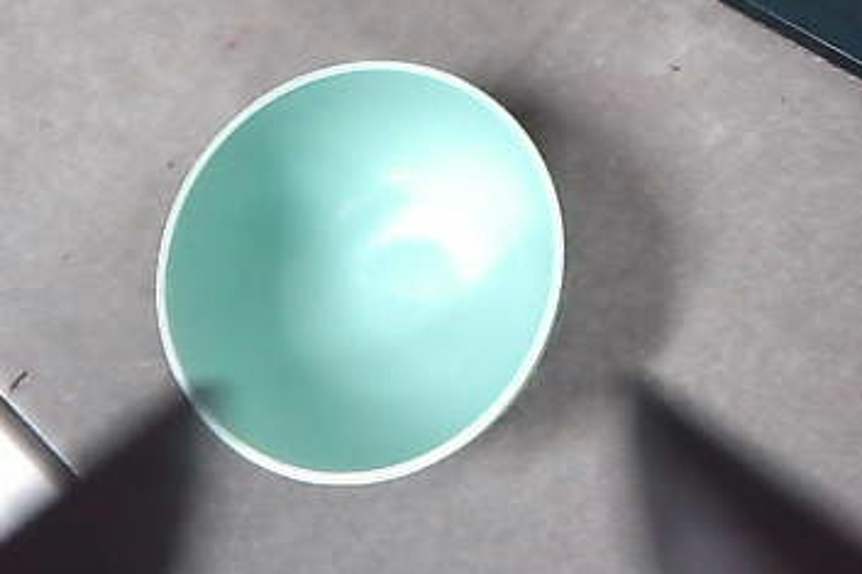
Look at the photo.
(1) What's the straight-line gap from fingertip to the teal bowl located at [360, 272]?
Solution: 23.9 centimeters.
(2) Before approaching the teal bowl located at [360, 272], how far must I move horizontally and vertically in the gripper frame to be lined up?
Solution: 1.7 centimeters left and 9.7 centimeters down.
